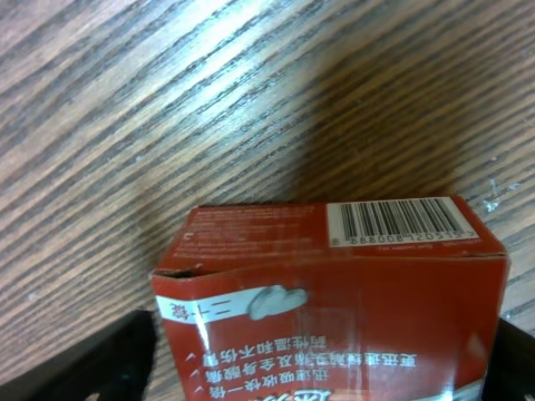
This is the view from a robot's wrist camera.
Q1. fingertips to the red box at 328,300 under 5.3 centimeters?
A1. Yes

